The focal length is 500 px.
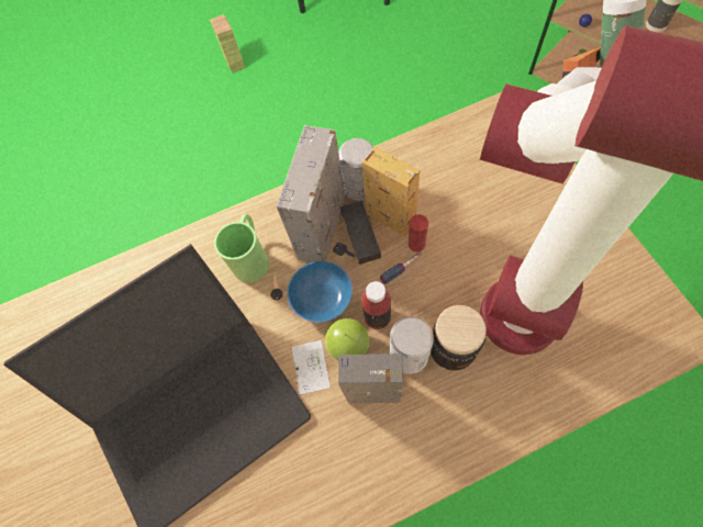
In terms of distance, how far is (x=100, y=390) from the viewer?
81.7cm

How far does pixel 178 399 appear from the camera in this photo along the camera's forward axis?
0.85m

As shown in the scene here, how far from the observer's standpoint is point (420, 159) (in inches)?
40.73

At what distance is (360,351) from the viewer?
824mm

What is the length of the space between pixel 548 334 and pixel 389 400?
10.66 inches

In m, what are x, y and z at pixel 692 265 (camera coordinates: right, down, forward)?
(1.115, 0.005, 1.623)

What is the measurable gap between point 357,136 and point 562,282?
141.0cm

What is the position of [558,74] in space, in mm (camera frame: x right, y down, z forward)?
(823, -753, 1973)

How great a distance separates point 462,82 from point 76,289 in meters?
1.63

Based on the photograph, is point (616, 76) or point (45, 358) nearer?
point (616, 76)

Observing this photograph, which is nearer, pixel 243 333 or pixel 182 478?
pixel 182 478

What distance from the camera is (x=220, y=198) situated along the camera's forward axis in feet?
6.11

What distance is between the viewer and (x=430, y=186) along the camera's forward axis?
3.302 ft

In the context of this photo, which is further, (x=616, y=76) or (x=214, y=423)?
(x=214, y=423)

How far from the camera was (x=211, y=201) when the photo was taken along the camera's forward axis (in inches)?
73.22

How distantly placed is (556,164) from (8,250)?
195.1 cm

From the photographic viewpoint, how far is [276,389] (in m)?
0.85
